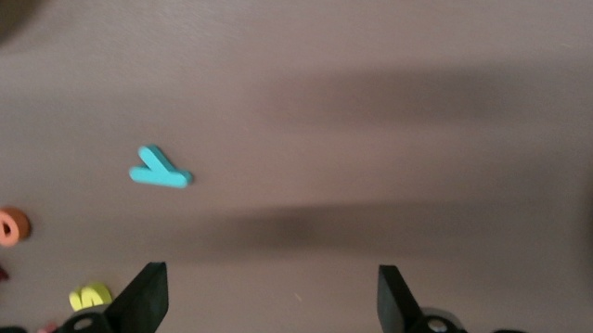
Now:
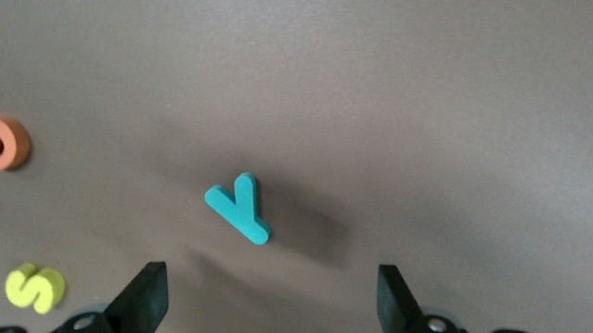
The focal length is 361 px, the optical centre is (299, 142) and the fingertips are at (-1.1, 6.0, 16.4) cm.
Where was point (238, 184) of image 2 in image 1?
[144, 156]
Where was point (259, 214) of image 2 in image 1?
[174, 166]
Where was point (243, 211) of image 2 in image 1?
[160, 171]
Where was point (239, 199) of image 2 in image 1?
[152, 166]
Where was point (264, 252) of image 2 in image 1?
[192, 191]
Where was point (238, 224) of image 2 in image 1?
[163, 181]
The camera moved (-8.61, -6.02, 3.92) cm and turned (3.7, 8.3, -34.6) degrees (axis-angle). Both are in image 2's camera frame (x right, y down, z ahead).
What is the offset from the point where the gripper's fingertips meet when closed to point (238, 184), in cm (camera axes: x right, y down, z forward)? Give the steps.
In image 1: (144, 156)
Lens distortion: small
With the camera's turn undone = (144, 156) rotated by (-3.7, -8.3, 34.6) degrees = (96, 67)
Shift in x = 96 - 238 = -142 px
Pixels from centre = 96 - 299 = -203 px
Depth = (focal length * move right - pixels from centre * move ahead) / shift = (361 * (-8.61) - (-203) * 3.92) / (-142) = (-3108.21 - (-795.76)) / (-142) = -2312.45 / (-142) = 16.3 cm
Right of the camera = (x - centre x) * depth / focal length = (238 - 299) * 16.3 / 361 = -2.8 cm
Down from the camera = (y - centre y) * depth / focal length = (184 - 142) * 16.3 / 361 = 1.9 cm
From the fingertips = (right, down, depth) - fingertips = (-2.8, 1.9, 16.3) - (-1.1, 6.0, 16.4) = (-1.7, -4.1, -0.1) cm
Between the fingers? no
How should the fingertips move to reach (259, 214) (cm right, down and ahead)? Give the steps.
In image 1: (174, 166)
Lens distortion: small
With the camera's turn undone = (174, 166) rotated by (-3.7, -8.3, 34.6) degrees = (117, 94)
Shift in x = 117 - 259 = -142 px
Pixels from centre = 117 - 299 = -182 px
Depth = (focal length * move right - pixels from centre * move ahead) / shift = (361 * (-8.61) - (-182) * 3.92) / (-142) = (-3108.21 - (-713.44)) / (-142) = -2394.77 / (-142) = 16.9 cm
Right of the camera = (x - centre x) * depth / focal length = (259 - 299) * 16.9 / 361 = -1.9 cm
Down from the camera = (y - centre y) * depth / focal length = (214 - 142) * 16.9 / 361 = 3.4 cm
From the fingertips = (right, down, depth) - fingertips = (-1.9, 3.4, 16.9) - (-1.1, 6.0, 16.4) = (-0.8, -2.6, 0.5) cm
Between the fingers? no
